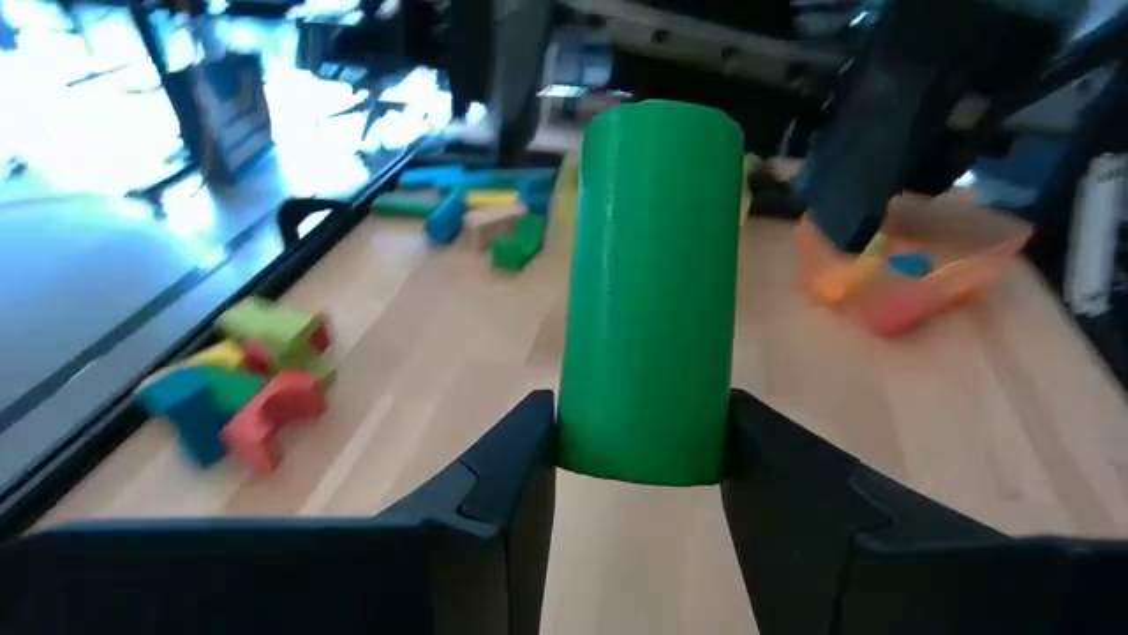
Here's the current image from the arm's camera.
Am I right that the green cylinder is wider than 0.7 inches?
Yep
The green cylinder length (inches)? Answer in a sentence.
The maximum extent of the green cylinder is roughly 2.4 inches.
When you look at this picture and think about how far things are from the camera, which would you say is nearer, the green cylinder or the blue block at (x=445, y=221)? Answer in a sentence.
The green cylinder and the blue block at (x=445, y=221) differ in depth, and the closer of them is the green cylinder.
